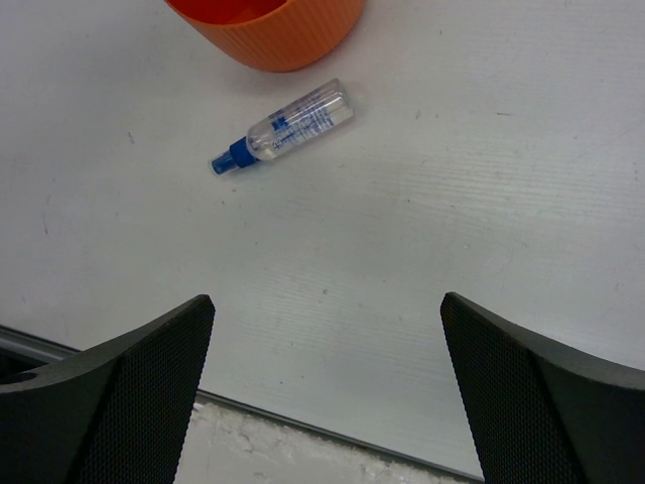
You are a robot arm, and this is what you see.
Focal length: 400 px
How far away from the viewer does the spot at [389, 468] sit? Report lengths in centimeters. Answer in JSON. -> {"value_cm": 31.1}
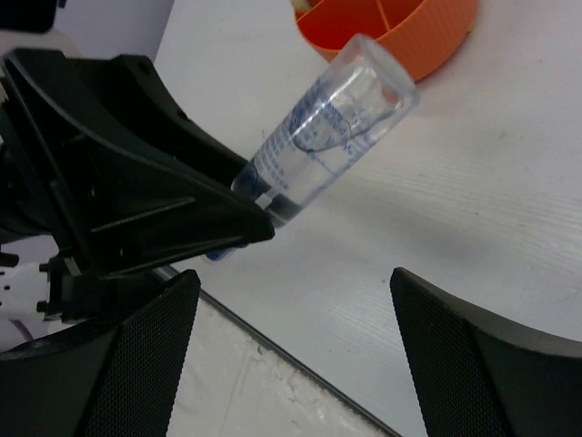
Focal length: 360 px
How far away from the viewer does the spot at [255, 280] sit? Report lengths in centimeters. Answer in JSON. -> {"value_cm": 43.0}
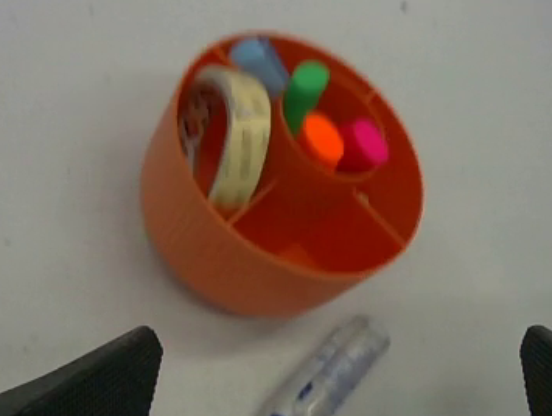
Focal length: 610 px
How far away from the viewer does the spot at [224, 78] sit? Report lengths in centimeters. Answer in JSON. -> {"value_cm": 26.8}
